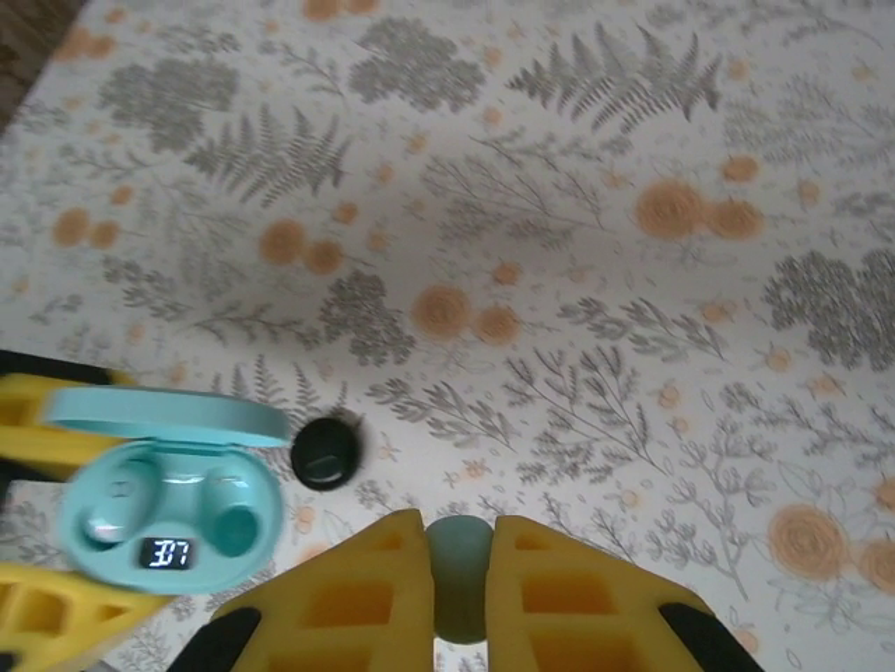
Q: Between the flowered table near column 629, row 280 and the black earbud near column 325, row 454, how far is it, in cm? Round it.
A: 23 cm.
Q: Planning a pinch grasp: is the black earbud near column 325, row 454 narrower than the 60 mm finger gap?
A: Yes.
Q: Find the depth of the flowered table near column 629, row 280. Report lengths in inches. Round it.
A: 14 in.
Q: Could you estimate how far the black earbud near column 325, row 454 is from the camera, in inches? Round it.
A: 14 in.
